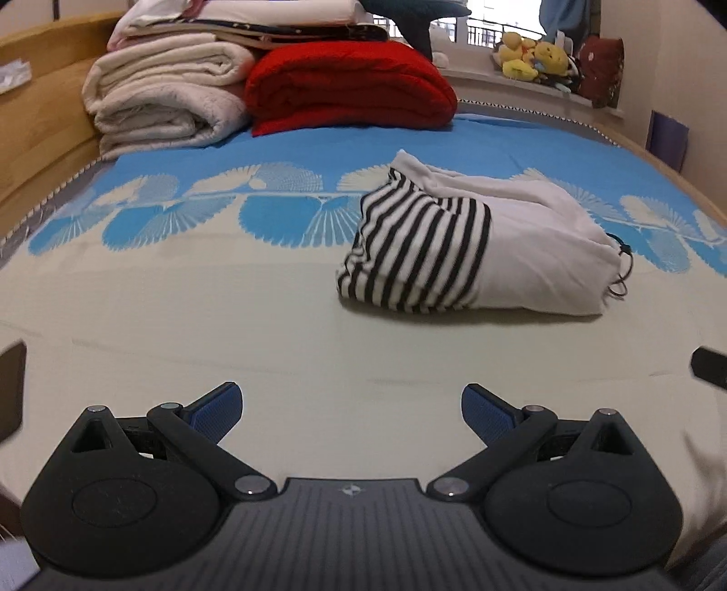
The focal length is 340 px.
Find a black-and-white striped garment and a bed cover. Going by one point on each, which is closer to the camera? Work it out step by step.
Black-and-white striped garment: pixel (417, 251), depth ≈ 27.1 cm
Bed cover: pixel (185, 273), depth ≈ 38.3 cm
Compare the depths: 27.1 < 38.3
Answer: black-and-white striped garment
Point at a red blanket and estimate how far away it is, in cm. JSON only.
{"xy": [316, 82], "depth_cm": 72.9}
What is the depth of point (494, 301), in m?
0.277
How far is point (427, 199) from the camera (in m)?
0.307
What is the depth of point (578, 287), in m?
0.268
